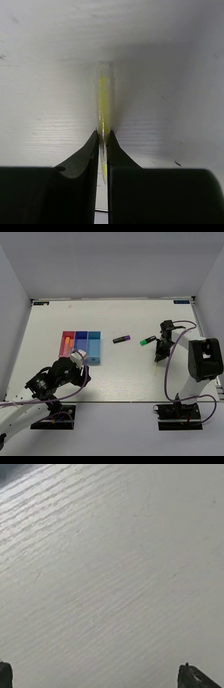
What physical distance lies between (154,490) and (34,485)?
0.251 feet

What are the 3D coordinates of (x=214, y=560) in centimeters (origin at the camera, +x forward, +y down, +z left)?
(28.4, -0.9, -6.8)

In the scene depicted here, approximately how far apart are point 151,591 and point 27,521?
0.090 metres

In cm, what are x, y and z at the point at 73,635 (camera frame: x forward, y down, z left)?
(26.2, 3.7, 2.4)

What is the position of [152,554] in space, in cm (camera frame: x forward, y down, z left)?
(27.6, -1.3, -2.6)

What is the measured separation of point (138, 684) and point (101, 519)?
10.8 centimetres

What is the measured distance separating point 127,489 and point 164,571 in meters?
0.057

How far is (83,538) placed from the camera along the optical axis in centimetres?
26.8

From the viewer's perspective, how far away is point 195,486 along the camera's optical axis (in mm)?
286

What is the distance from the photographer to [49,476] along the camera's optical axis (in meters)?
0.268

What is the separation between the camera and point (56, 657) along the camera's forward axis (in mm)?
258

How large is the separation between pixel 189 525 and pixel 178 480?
30 millimetres

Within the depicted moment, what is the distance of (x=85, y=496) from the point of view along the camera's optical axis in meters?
0.271

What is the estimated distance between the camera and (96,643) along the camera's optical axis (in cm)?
26.4

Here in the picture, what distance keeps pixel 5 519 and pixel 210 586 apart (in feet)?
0.453

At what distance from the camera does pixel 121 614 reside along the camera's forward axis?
268mm

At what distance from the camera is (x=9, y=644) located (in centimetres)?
25.4

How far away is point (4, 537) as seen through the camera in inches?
10.22
